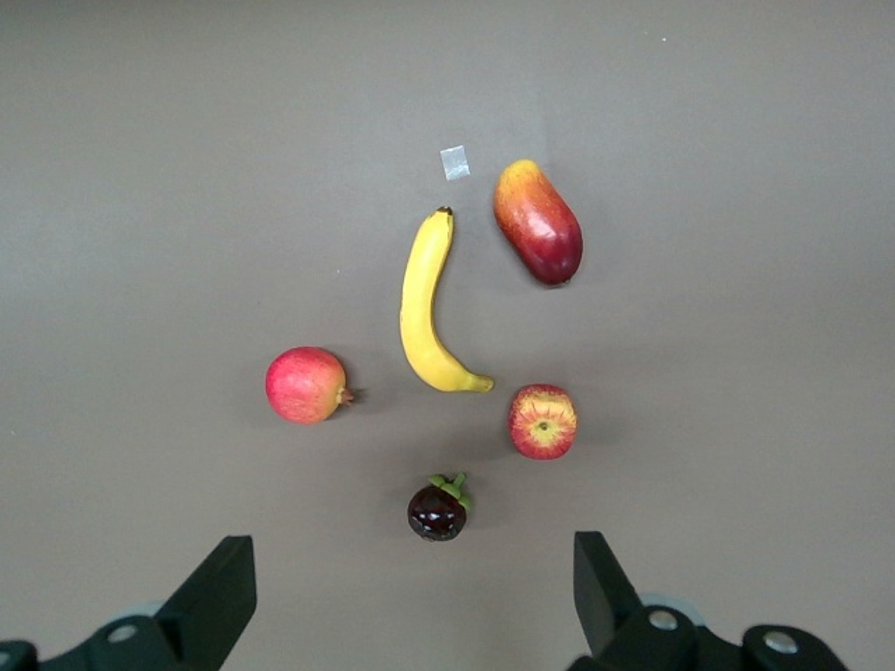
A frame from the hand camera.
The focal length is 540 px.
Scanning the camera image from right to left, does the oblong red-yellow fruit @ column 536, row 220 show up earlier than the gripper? Yes.
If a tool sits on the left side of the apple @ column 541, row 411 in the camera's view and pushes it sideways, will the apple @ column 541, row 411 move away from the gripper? Yes.
